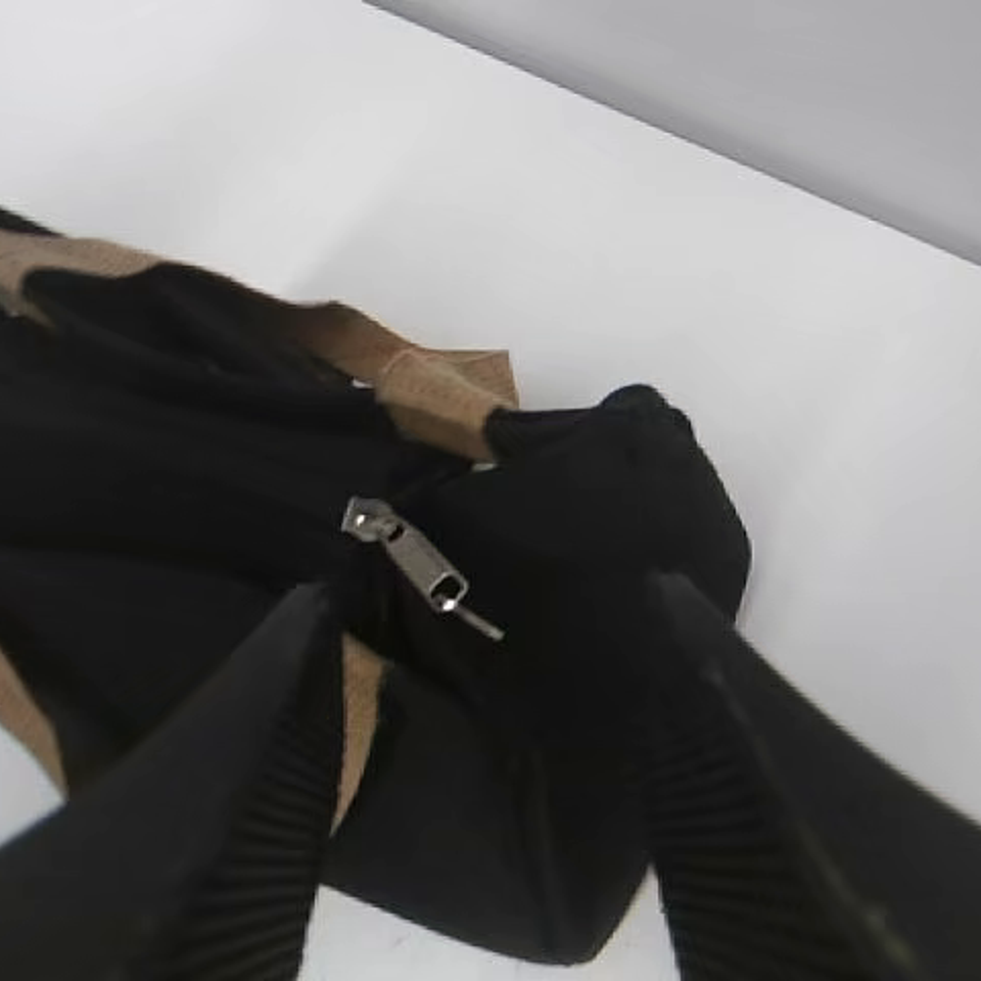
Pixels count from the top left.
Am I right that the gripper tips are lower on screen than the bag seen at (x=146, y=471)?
yes
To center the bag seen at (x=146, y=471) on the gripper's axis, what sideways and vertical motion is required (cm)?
left 7.5cm / down 2.5cm
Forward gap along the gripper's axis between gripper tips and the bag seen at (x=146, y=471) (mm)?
~108mm
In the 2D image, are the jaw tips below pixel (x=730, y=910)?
no
